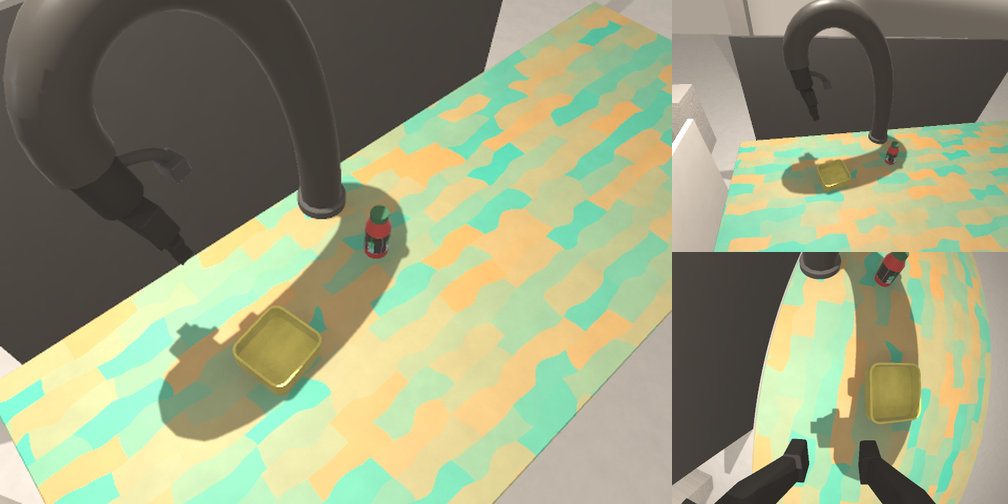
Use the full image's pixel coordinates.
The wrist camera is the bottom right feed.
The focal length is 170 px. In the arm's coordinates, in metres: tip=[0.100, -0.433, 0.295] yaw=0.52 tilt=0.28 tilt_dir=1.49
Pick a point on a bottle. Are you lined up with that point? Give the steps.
Bottle: at (891, 268)
Where the gripper would land: (822, 410)
Offset right in the picture ≈ 0.119 m
Offset up in the picture ≈ 0.267 m
Picture right, in the arm's axes = (cos(yaw), sin(yaw)) = (cos(0.52), sin(0.52)) = (0.868, 0.497)
Picture up, in the arm's axes = (-sin(yaw), cos(yaw)) = (-0.497, 0.868)
Move = offset right × picture right + offset up × picture up = 0.119 × (0.868, 0.497) + 0.267 × (-0.497, 0.868) = (-0.029, 0.291) m
Target = tip + move = (0.100, -0.433) + (-0.029, 0.291) = (0.071, -0.142) m
Distance to move = √((-0.029)² + 0.291²) = 0.292 m
Lined up (within 0.02 m)? 0.292 ≥ 0.02, so no
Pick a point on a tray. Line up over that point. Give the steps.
Tray: at (892, 392)
Where the gripper would land: (822, 410)
Offset right in the picture ≈ 0.135 m
Offset up in the picture ≈ 0.032 m
Picture right, in the arm's axes = (cos(yaw), sin(yaw)) = (cos(0.52), sin(0.52)) = (0.868, 0.497)
Picture up, in the arm's axes = (-sin(yaw), cos(yaw)) = (-0.497, 0.868)
Move = offset right × picture right + offset up × picture up = 0.135 × (0.868, 0.497) + 0.032 × (-0.497, 0.868) = (0.101, 0.095) m
Target = tip + move = (0.100, -0.433) + (0.101, 0.095) = (0.201, -0.338) m
Distance to move = √(0.101² + 0.095²) = 0.139 m
Lined up already (within 0.02 m)? 0.139 ≥ 0.02, so no
